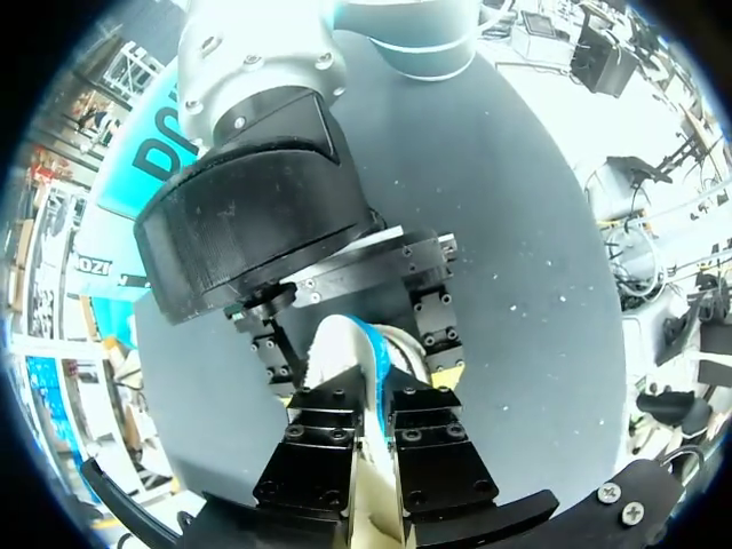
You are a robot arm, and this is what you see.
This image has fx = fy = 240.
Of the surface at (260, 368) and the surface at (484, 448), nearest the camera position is the surface at (484, 448).
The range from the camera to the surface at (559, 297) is 5 inches.
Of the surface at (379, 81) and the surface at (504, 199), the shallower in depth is the surface at (504, 199).
